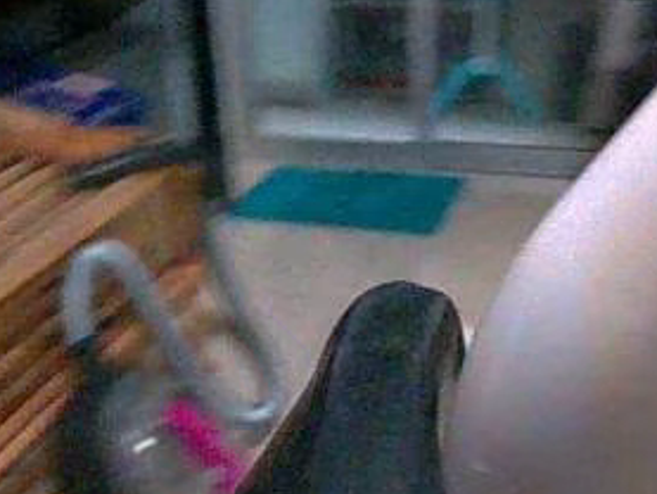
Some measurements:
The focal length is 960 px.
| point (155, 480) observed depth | 43.8 in |
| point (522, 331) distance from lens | 2.4 in |
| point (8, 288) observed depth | 42.5 in |
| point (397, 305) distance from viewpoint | 3.0 in |
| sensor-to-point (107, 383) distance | 45.3 in |
